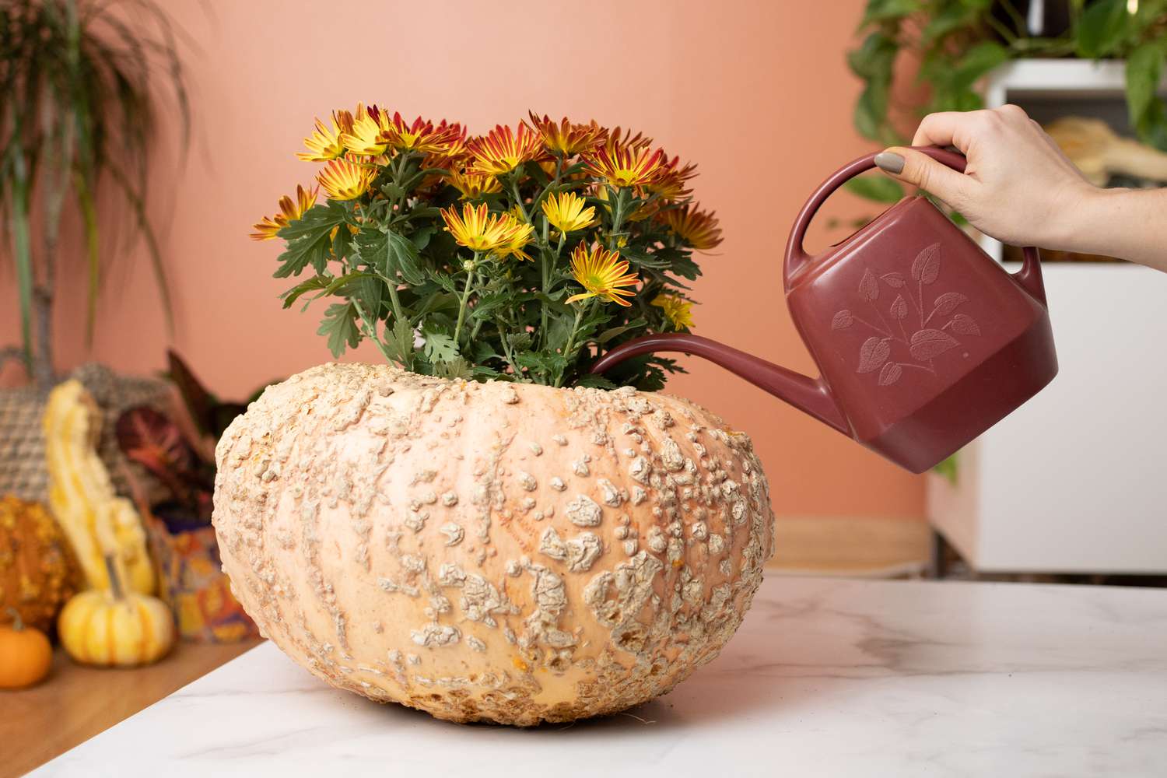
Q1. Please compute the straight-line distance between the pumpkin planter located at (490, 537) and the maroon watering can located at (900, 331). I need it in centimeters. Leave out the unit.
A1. 27.2

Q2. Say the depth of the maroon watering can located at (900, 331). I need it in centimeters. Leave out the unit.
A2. 94.3

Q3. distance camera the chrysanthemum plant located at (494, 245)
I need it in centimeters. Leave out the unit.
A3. 90.5

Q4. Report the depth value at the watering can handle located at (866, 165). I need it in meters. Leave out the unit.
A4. 0.964

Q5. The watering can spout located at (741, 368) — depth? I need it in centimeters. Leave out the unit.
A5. 98.5

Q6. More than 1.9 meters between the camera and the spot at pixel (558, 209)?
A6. No.

